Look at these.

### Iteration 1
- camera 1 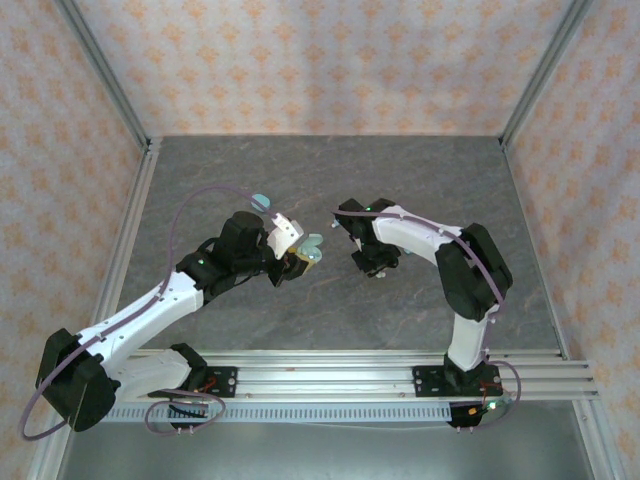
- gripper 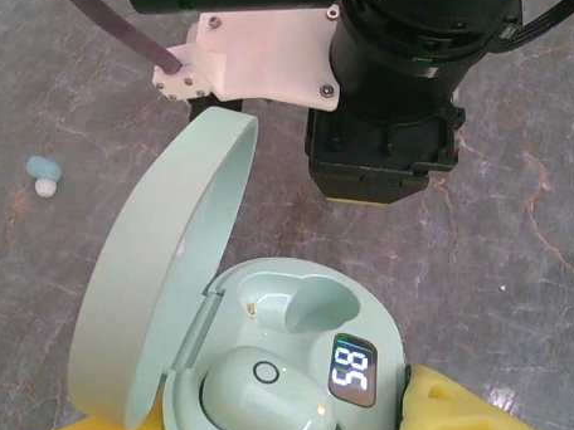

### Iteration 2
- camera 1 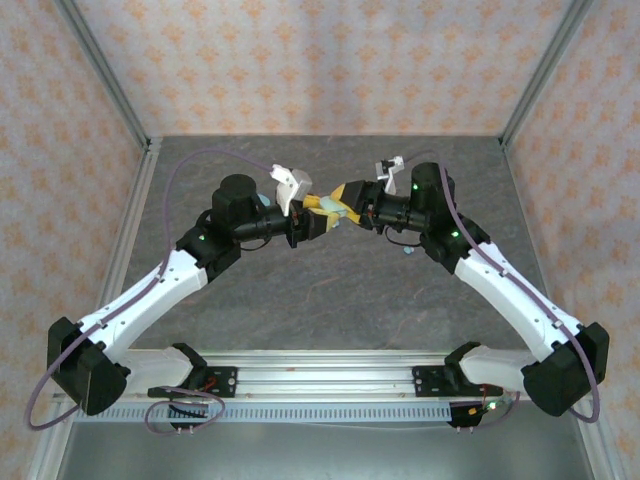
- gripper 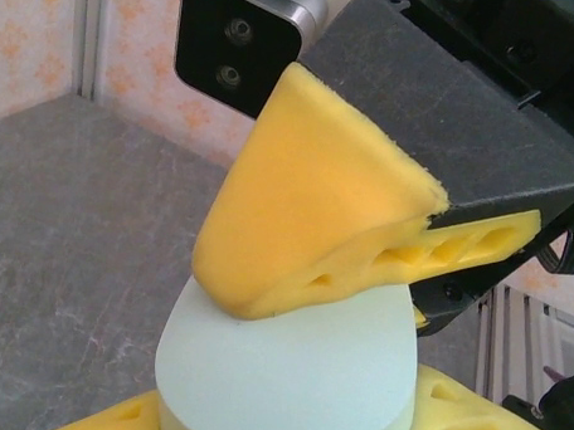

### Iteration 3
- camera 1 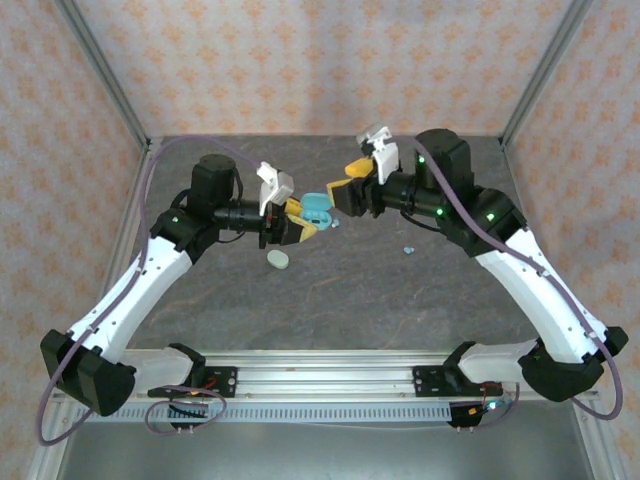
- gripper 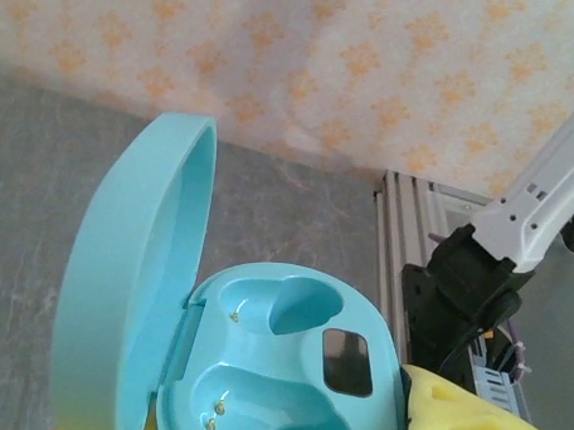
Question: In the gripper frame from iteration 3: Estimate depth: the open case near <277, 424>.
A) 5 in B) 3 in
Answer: B

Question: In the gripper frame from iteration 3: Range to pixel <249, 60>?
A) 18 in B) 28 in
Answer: B

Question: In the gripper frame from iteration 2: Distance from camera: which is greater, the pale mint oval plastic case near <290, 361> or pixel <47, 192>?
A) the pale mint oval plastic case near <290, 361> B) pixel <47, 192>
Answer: B

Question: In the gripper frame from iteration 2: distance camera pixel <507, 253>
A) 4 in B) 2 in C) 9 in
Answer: A

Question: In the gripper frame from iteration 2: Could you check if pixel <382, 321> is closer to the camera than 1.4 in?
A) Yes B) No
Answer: B

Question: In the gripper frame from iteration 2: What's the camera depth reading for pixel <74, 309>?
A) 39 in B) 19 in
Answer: B

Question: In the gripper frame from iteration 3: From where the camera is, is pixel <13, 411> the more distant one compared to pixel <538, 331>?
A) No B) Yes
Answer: A

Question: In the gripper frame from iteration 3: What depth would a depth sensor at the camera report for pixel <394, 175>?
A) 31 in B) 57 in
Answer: A

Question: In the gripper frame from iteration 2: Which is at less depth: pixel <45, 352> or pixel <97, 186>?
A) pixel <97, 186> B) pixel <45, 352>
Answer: B

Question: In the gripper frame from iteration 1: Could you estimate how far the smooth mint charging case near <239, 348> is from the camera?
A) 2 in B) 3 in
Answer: B

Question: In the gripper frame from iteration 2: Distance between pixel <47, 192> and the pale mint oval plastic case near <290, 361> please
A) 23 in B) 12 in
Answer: A

